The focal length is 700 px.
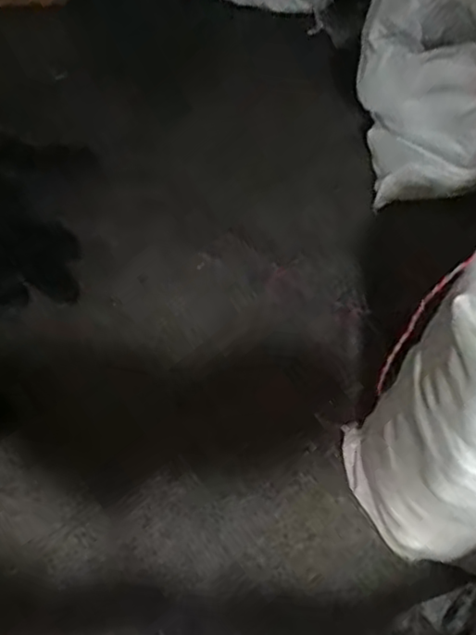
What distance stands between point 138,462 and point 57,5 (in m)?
1.945

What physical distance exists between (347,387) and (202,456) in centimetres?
27.5

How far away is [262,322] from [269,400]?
142 millimetres

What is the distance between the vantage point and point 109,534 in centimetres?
106.6

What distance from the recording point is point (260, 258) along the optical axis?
1.521 meters

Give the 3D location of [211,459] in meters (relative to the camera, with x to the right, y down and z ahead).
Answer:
(-0.043, 0.229, 1.128)

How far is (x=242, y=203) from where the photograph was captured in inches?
60.77

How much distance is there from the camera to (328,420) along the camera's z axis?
1163mm

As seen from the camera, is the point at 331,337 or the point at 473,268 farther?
the point at 331,337

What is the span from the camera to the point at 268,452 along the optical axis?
1136 mm

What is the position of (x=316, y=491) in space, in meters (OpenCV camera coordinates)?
(0.123, 0.273, 1.096)

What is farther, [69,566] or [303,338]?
[303,338]

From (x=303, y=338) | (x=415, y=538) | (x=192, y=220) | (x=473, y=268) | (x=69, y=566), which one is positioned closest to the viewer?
(x=473, y=268)

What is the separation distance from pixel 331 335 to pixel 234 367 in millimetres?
183

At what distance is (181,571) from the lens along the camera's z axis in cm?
101.9

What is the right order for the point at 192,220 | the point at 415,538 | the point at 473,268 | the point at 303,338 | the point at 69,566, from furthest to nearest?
the point at 192,220 > the point at 303,338 > the point at 69,566 > the point at 415,538 > the point at 473,268

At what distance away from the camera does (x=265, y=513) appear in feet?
3.504

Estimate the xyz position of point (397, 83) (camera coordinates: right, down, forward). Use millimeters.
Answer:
(329, -480, 1460)

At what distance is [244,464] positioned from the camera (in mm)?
1123

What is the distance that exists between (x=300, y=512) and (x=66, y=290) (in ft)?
2.193

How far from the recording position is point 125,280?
4.789ft

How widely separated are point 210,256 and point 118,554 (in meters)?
0.686

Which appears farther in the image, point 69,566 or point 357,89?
point 357,89
